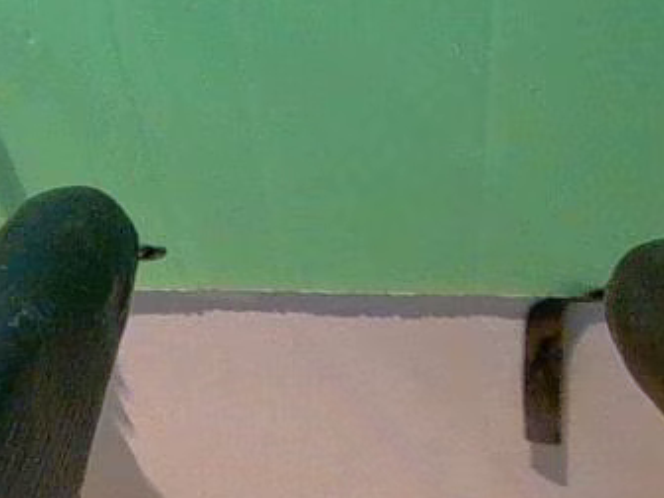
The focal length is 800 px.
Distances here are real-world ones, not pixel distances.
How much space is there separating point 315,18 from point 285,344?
0.178m

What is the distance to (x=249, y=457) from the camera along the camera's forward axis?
1.533 feet

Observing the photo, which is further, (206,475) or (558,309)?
(206,475)

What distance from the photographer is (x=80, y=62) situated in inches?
11.04

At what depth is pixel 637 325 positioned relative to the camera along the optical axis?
0.093m

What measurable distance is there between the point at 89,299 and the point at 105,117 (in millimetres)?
229

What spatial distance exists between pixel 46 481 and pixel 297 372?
0.333 meters

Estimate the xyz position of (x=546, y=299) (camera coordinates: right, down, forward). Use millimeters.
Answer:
(90, 21, 341)

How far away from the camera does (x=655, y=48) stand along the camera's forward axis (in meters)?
0.252

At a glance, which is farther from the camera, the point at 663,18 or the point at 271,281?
the point at 271,281

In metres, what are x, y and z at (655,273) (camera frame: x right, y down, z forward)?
(0.036, 0.003, 0.089)

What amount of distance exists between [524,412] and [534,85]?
7.46 inches

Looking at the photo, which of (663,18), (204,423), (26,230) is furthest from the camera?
(204,423)

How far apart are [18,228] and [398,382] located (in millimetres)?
323

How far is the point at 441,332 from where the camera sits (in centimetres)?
36.7

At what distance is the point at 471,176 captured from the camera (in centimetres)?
29.7

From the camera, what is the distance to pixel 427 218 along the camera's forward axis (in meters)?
0.315

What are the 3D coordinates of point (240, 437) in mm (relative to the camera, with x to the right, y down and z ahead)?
(-51, 104, 453)

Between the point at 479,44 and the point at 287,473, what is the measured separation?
30.1cm

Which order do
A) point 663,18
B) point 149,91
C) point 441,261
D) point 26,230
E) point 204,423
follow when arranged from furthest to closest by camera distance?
point 204,423, point 441,261, point 149,91, point 663,18, point 26,230

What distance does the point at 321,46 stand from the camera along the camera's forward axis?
0.265m

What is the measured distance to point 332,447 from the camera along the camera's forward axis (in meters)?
0.447

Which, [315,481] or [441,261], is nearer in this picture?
[441,261]
